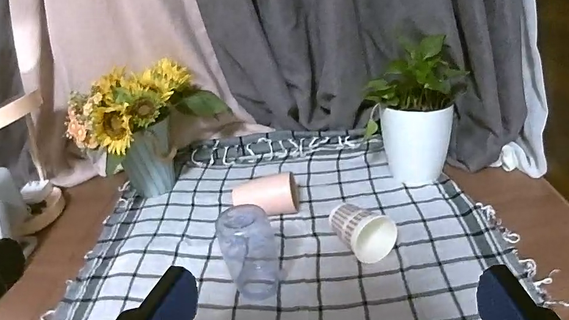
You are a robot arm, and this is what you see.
Q: Is the paper cup at 367,232 narrower than a width of 9 centimetres? Answer yes or no.
A: yes
Q: Could you work out how the paper cup at 367,232 must move to reach the white potted plant at 417,88, in terms of the camera's left/right, up/down and forward/back? [cm]
A: 10.5 centimetres right; 23.1 centimetres up; 14.7 centimetres forward
